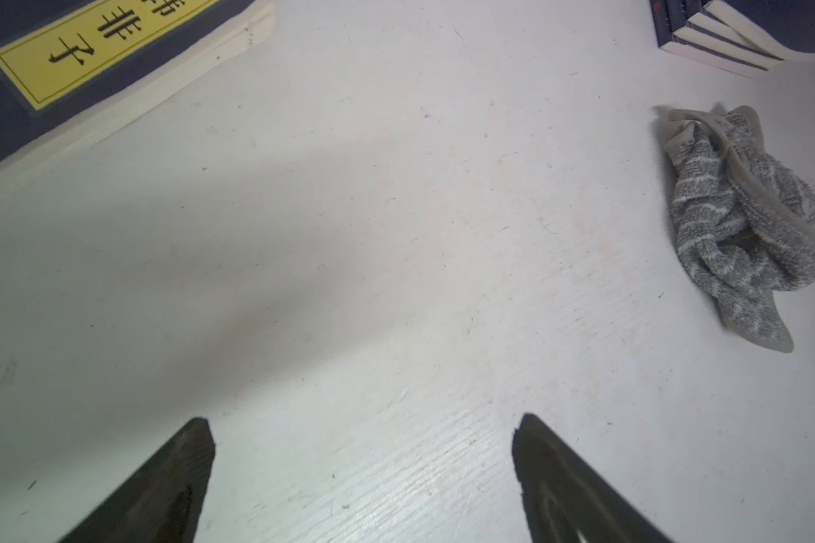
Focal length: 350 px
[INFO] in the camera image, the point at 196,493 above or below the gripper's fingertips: below
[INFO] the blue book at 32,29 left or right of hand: left
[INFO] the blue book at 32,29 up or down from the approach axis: up
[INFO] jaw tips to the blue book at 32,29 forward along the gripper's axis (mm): 101
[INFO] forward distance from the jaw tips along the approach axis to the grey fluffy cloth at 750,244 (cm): 15
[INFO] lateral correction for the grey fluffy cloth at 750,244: right
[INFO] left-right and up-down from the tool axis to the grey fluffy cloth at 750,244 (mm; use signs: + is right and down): [266, 27]
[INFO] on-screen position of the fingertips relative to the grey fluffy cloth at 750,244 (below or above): below
